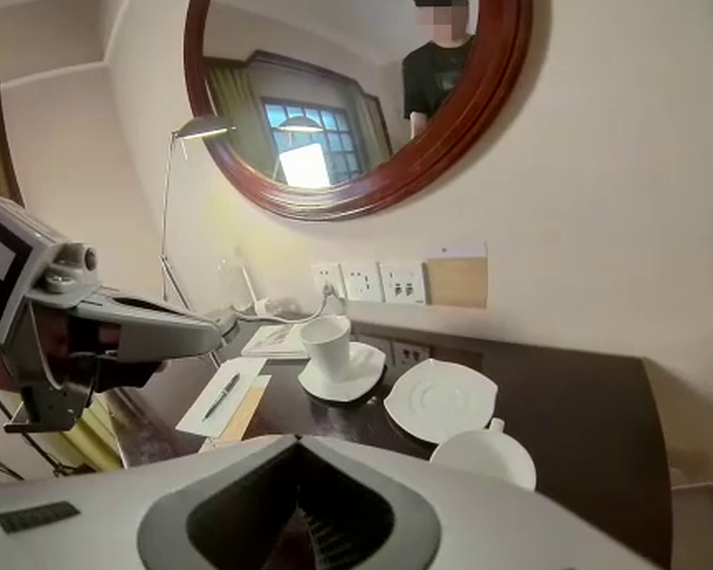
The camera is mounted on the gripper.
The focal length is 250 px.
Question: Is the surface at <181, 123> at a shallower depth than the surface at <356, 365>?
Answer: No

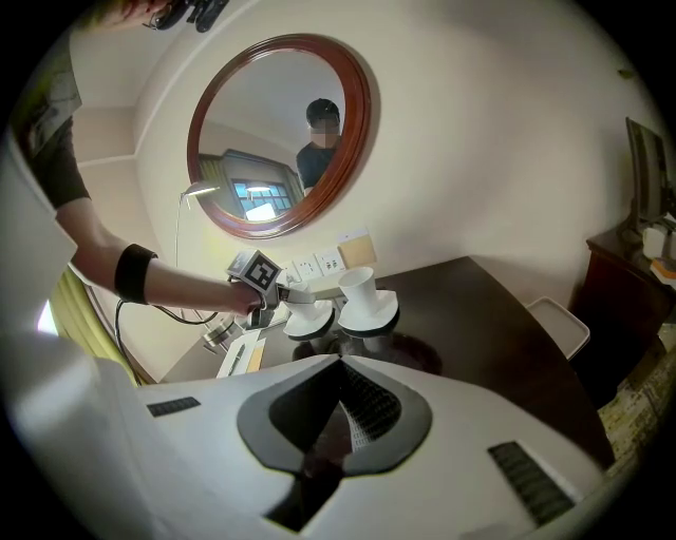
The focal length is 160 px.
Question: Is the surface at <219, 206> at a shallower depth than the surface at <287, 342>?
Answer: No

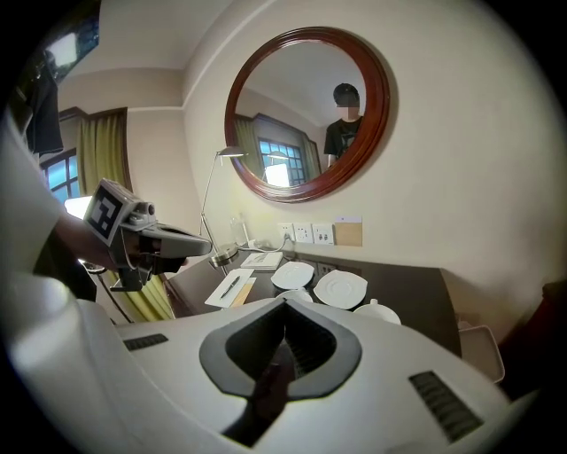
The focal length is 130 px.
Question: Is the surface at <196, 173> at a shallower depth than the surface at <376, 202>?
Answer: No

